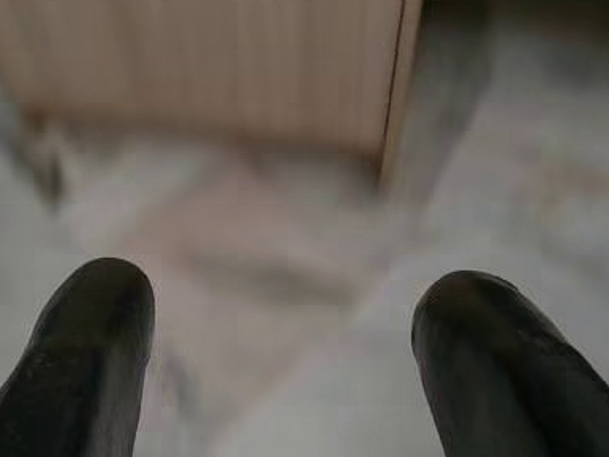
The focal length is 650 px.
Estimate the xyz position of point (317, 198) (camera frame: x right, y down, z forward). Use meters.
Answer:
(0.016, -0.042, 0.959)

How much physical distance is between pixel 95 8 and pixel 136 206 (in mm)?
283

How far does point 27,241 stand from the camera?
35.86 inches

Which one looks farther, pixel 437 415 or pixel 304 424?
pixel 304 424

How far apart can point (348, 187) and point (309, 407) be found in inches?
13.60

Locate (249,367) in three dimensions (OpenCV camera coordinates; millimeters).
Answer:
(-71, 178, 803)

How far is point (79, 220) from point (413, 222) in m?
0.487

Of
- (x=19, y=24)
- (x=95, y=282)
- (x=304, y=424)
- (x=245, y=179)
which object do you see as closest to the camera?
(x=95, y=282)

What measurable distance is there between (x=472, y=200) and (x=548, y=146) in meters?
0.163

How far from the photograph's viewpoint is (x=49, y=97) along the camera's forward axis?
93.9 centimetres

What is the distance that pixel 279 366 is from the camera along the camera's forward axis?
80.5cm

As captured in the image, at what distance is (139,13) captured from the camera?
79.5cm

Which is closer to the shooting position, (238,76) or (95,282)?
(95,282)

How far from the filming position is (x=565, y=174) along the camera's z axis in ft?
3.239

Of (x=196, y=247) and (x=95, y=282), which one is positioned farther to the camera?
(x=196, y=247)

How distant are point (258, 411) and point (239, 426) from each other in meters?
0.029

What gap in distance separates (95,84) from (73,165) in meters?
0.159

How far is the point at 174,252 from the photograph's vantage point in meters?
0.901

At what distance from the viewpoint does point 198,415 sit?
2.505ft

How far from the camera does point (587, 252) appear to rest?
0.911 m

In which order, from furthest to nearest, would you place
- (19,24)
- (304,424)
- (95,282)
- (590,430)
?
(19,24)
(304,424)
(95,282)
(590,430)

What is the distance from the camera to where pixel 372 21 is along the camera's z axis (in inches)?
29.29

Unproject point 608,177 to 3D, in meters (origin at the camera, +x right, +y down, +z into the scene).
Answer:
(0.436, -0.071, 0.984)
